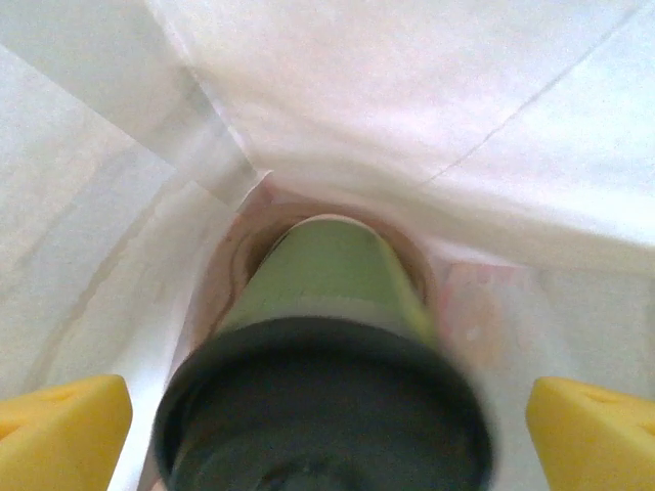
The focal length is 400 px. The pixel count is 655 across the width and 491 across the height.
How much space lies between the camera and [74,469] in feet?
0.25

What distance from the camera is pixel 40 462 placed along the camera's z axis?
67 millimetres

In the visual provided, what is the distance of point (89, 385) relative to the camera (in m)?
0.08

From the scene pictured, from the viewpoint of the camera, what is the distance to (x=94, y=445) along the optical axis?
81 mm

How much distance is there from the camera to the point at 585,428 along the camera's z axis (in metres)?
0.07

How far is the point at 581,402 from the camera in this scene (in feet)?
0.25

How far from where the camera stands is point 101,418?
0.08 meters

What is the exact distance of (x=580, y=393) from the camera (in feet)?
0.26
